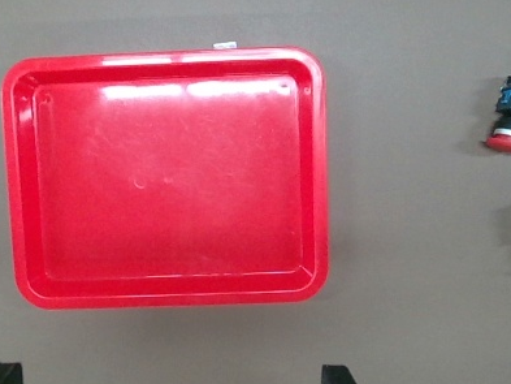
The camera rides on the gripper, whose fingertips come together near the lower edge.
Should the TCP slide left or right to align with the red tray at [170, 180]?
Left.
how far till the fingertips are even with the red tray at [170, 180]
Roughly 40.2 cm.
